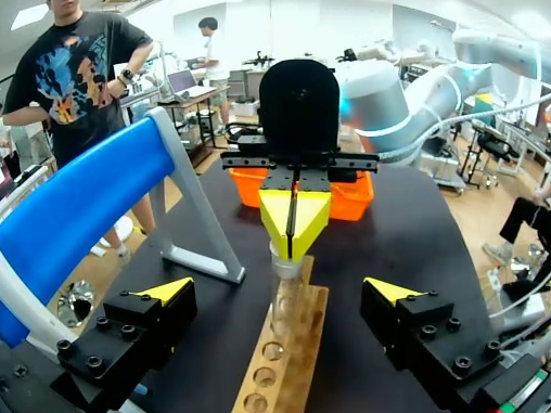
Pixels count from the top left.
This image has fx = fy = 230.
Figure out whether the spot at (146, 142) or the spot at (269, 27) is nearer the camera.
spot at (146, 142)

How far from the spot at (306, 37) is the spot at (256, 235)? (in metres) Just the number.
5.01

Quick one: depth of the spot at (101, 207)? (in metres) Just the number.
0.16

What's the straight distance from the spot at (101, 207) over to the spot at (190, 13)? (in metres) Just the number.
6.29

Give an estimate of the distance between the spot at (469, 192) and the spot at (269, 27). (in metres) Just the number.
4.80

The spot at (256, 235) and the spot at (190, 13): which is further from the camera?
spot at (190, 13)

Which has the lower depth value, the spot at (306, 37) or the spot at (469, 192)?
spot at (469, 192)

